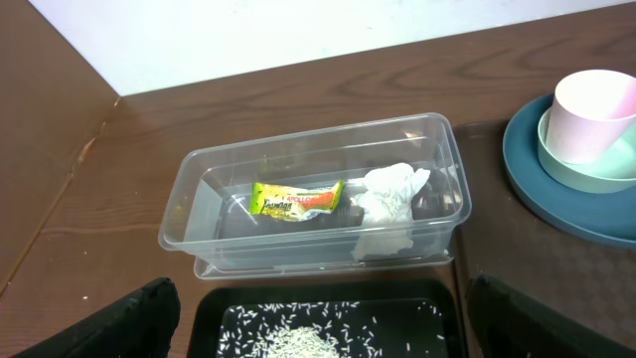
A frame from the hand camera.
### In normalised coordinates running from -1 at the left edge to +1 at the right edge, is the cup's horizontal coordinate positive or negative?
positive

### If a bug swapped left and right in a detector, which object would it wrongly call the right one, the cup or the white tissue?
the white tissue

### If the white tissue and the yellow-green-orange snack wrapper exchange spots in this image, where does the yellow-green-orange snack wrapper sit relative to the white tissue, left or right?
right

